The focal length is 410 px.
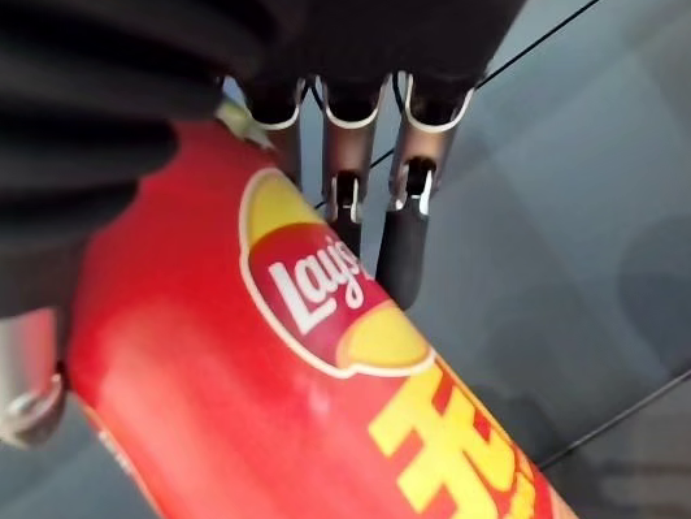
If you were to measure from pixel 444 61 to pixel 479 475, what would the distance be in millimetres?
76

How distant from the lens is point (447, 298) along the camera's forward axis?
0.29m

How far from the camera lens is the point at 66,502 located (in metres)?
0.29

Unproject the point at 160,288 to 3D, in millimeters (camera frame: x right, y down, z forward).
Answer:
(-33, 5, 71)

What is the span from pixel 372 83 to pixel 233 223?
5.9cm

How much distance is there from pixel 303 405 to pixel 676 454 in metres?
0.30

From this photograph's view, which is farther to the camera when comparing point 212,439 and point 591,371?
point 591,371

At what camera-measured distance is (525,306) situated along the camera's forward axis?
0.29 metres

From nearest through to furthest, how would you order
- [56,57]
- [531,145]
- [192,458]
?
[56,57]
[192,458]
[531,145]

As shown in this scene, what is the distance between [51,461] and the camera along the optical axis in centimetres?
28.7

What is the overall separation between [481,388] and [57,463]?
320mm

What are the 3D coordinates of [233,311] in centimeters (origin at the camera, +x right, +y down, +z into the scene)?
(-2.1, 0.9, 7.3)

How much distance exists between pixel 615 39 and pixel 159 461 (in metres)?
0.35

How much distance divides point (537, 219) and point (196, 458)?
28.0 cm

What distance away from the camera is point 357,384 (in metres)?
0.08

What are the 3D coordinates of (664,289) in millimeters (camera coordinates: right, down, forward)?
(212, 21, 295)

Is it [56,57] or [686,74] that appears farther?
[686,74]

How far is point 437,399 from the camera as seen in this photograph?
0.08m

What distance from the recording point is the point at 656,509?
253 mm

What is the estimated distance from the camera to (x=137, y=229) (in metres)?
0.07

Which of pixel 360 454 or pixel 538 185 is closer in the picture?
pixel 360 454

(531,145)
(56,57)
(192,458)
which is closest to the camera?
(56,57)

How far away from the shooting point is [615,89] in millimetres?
292
